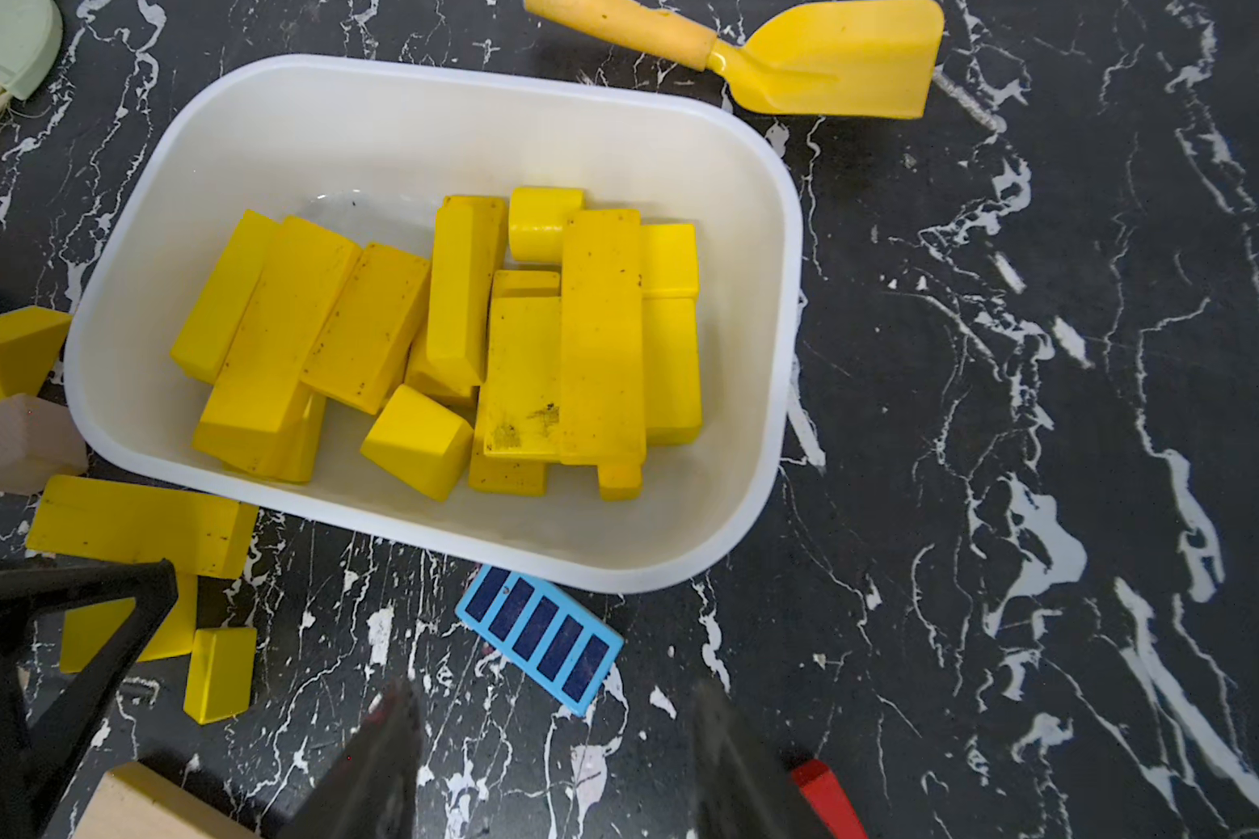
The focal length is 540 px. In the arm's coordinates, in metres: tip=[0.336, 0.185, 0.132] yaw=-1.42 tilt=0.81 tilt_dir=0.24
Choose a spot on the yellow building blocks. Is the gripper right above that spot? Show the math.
Yellow building blocks: at (600, 328)
Where the gripper would land: (586, 660)
Gap right in the image ≈ 0.007 m
Gap up in the image ≈ 0.105 m
Image right, in the arm's axes = (cos(yaw), sin(yaw)) = (cos(-1.42), sin(-1.42)) = (0.150, -0.989)
Image up, in the arm's axes = (-sin(yaw), cos(yaw)) = (0.989, 0.150)
Move = gap right × image right + gap up × image up = 0.007 × (0.150, -0.989) + 0.105 × (0.989, 0.150) = (0.105, 0.009) m
Target = tip + move = (0.336, 0.185) + (0.105, 0.009) = (0.441, 0.194) m
Distance to move = √(0.105² + 0.009²) = 0.105 m
Lined up (within 0.02 m)? 0.105 ≥ 0.02, so no
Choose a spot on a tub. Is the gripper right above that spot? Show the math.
Tub: at (443, 76)
Where the gripper would land: (586, 660)
Gap right in the image ≈ -0.052 m
Gap up in the image ≈ 0.197 m
Image right, in the arm's axes = (cos(yaw), sin(yaw)) = (cos(-1.42), sin(-1.42)) = (0.150, -0.989)
Image up, in the arm's axes = (-sin(yaw), cos(yaw)) = (0.989, 0.150)
Move = gap right × image right + gap up × image up = -0.052 × (0.150, -0.989) + 0.197 × (0.989, 0.150) = (0.187, 0.081) m
Target = tip + move = (0.336, 0.185) + (0.187, 0.081) = (0.523, 0.266) m
Distance to move = √(0.187² + 0.081²) = 0.204 m
Lined up (within 0.02 m)? 0.204 ≥ 0.02, so no
